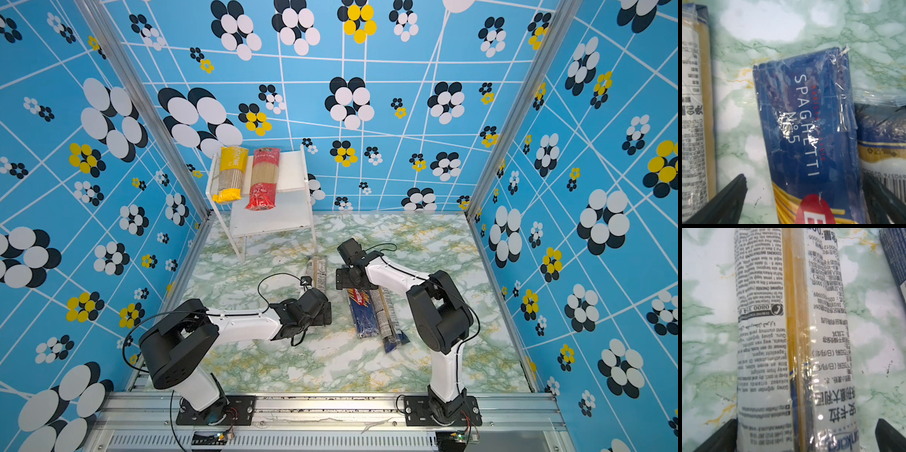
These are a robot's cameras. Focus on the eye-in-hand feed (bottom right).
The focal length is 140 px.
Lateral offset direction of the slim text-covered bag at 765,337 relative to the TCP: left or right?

Left

